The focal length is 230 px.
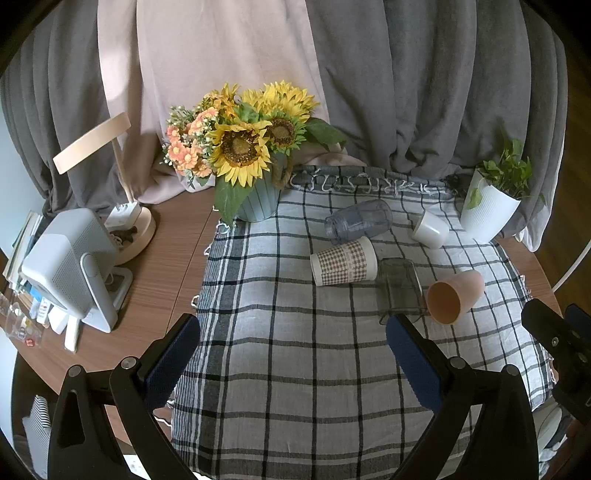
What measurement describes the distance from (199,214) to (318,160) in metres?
0.322

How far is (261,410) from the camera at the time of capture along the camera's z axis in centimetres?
23.6

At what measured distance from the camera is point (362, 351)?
289 millimetres

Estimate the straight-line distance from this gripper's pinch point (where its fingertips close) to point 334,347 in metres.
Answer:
0.201

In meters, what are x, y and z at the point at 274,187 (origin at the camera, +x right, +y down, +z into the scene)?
(-0.036, -0.121, 0.427)

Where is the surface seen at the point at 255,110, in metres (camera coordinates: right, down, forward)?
(-0.055, -0.202, 0.282)

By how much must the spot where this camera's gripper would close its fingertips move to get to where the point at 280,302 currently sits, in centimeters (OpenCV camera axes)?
(-2.0, 4.6, 21.2)

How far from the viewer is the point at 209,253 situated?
0.413 metres

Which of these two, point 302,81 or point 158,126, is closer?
point 302,81

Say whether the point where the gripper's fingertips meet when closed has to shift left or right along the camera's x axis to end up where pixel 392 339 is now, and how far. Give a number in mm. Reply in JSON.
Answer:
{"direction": "right", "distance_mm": 50}

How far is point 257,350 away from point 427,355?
264 mm

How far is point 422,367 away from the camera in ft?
0.227

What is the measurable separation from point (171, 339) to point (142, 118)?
0.606m

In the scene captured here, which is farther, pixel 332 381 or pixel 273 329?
pixel 273 329

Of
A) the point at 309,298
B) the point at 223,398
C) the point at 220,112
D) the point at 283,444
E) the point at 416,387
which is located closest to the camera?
the point at 416,387

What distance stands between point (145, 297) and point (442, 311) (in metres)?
0.518

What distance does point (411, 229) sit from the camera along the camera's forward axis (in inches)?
17.82

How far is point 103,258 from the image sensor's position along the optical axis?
0.288m

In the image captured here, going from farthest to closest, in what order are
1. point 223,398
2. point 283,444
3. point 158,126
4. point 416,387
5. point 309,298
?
point 158,126
point 309,298
point 223,398
point 283,444
point 416,387

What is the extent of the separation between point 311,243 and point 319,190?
0.600 feet

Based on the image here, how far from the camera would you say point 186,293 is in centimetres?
35.8

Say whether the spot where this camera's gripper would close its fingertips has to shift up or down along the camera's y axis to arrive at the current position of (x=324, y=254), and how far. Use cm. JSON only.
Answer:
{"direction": "up", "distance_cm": 2.9}

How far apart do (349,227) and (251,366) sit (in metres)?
0.274

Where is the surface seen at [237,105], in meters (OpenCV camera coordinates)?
(-0.078, -0.203, 0.266)

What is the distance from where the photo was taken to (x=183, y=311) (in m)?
0.334

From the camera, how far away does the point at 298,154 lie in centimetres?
51.2

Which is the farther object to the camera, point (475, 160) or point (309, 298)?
point (475, 160)
